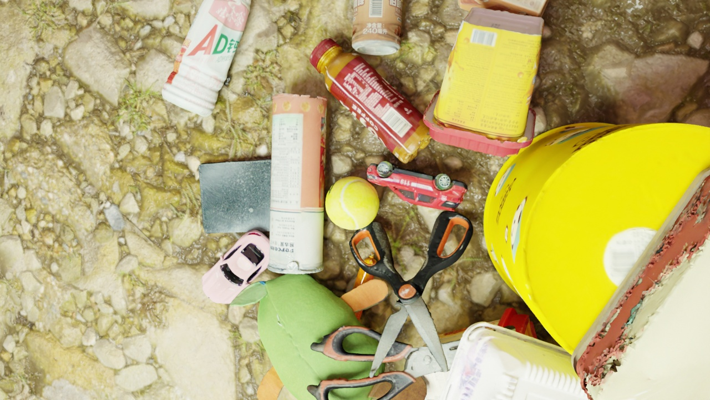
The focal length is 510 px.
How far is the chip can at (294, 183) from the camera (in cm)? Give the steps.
Edges: (299, 94), (295, 273)
Actual size across the line of sight: about 22.2 cm
Size in the image = sqrt((299 - 295)^2 + (273 - 94)^2) = 179 px
Distance from the camera = focal length * actual size / size in the image = 510 * 22.2 / 179 = 63.3 cm
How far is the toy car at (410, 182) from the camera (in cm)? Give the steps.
Edges: (366, 174), (464, 195)
Actual size across the line of sight: about 11.9 cm
Size in the image = sqrt((464 - 366)^2 + (195 - 174)^2) = 100 px
Distance from the camera = focal length * actual size / size in the image = 510 * 11.9 / 100 = 60.7 cm
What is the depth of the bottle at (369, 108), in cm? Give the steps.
Edges: (316, 45), (422, 148)
Actual size across the line of sight: about 17.7 cm
Size in the image = sqrt((422 - 316)^2 + (148 - 45)^2) = 148 px
Distance from the camera = focal length * actual size / size in the image = 510 * 17.7 / 148 = 61.0 cm
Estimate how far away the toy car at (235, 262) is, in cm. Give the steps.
Edges: (208, 297), (268, 238)
Actual size across the line of sight: about 11.2 cm
Size in the image = sqrt((268 - 208)^2 + (297 - 238)^2) = 84 px
Distance from the camera = focal length * actual size / size in the image = 510 * 11.2 / 84 = 68.0 cm
